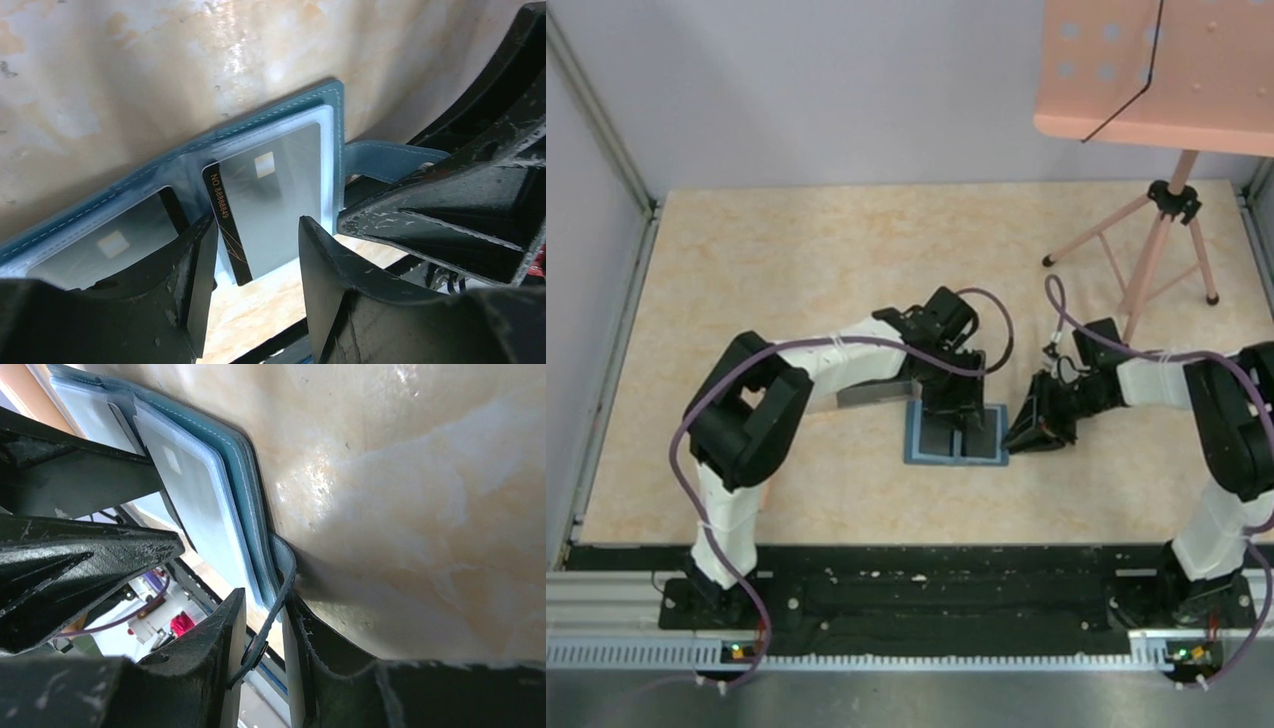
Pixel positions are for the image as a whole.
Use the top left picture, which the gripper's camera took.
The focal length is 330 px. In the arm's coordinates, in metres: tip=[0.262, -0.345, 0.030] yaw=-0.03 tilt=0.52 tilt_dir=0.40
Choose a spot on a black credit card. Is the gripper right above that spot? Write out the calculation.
Black credit card: at (270, 189)
Going straight down, the gripper lands at: (250, 216)
Offset right in the picture ≈ 0.012 m
Offset up in the picture ≈ 0.011 m
Picture right, in the arm's axes = (cos(yaw), sin(yaw)) = (cos(-0.03), sin(-0.03)) = (1.000, -0.030)
Picture up, in the arm's axes = (-sin(yaw), cos(yaw)) = (0.030, 1.000)
Move = offset right * picture right + offset up * picture up = 0.012 * (1.000, -0.030) + 0.011 * (0.030, 1.000) = (0.012, 0.011) m
Target = tip + move = (0.262, -0.345) + (0.012, 0.011) = (0.274, -0.334) m
Length of the move = sqrt(0.012^2 + 0.011^2) = 0.016 m
Lined up (within 0.02 m)? 0.016 < 0.02, so yes
